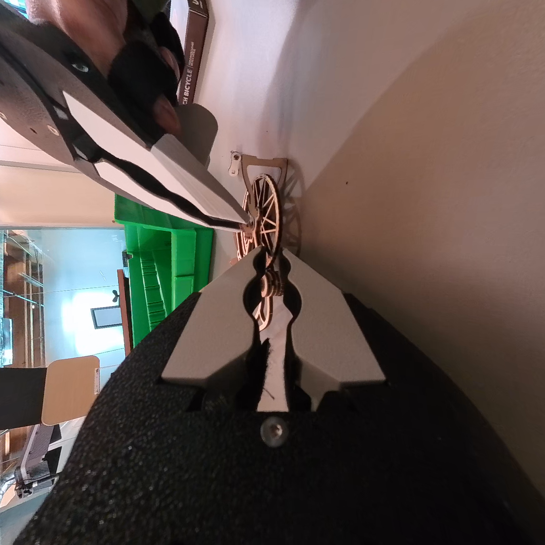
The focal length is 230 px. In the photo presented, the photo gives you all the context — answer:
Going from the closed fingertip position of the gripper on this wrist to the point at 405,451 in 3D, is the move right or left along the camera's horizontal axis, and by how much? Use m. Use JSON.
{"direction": "right", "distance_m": 0.027}

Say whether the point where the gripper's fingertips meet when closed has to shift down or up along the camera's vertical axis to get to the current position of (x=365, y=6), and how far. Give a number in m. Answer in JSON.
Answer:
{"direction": "up", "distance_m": 0.094}

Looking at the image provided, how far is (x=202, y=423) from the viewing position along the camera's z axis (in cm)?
5.1

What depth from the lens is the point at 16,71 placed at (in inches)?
3.88

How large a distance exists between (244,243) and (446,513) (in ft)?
0.57

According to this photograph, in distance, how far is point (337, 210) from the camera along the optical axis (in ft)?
0.38

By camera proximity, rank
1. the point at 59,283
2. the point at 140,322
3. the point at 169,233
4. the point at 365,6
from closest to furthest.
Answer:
the point at 365,6, the point at 140,322, the point at 169,233, the point at 59,283

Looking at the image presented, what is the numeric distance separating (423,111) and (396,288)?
0.208 ft

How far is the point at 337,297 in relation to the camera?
0.09m

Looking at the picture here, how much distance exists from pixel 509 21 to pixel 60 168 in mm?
4919

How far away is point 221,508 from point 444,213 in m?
0.10

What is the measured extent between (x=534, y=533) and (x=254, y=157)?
0.630 feet

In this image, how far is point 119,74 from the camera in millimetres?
112

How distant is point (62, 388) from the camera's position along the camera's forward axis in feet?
4.14

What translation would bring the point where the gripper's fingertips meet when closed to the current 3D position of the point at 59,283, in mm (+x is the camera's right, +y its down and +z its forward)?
(-2934, 169, 2993)

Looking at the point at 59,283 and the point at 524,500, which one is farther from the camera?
the point at 59,283

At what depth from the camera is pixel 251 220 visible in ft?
0.54

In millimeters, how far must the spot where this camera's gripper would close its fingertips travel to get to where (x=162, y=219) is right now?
173

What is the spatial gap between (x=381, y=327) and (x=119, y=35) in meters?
0.19

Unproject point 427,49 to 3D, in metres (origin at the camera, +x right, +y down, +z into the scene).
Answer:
(0.052, -0.075, 0.077)

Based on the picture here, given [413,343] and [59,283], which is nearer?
[413,343]

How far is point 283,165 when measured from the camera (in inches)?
5.78

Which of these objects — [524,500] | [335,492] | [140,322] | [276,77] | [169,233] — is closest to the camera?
[335,492]

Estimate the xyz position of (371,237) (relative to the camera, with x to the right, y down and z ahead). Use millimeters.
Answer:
(44, -15, 101)

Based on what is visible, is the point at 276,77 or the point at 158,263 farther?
the point at 158,263

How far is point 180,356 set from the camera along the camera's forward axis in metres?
0.07

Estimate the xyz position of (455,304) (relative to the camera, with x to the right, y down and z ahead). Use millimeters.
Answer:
(61, 11, 76)
